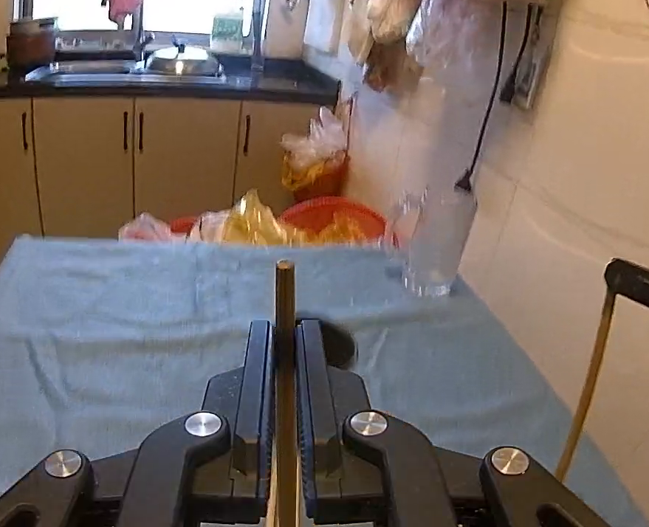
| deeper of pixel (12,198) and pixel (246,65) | Pixel (246,65). |
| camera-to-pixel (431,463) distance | 0.068 meters. |
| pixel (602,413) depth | 0.556 meters. |
